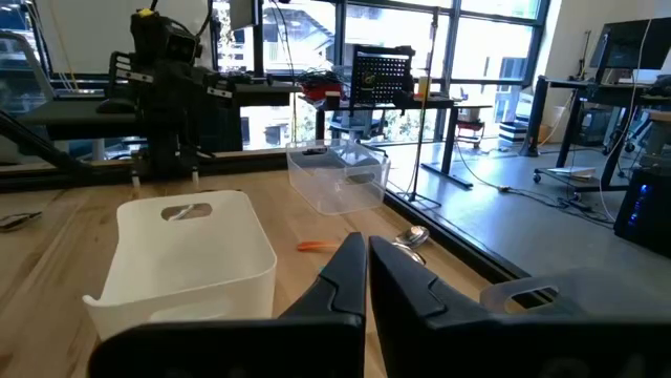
<question>How far am I from the white bin at (192, 271), measured at the fingertips?
A) 0.348 m
B) 0.553 m
C) 0.218 m
D) 0.881 m</question>
<answer>A) 0.348 m</answer>
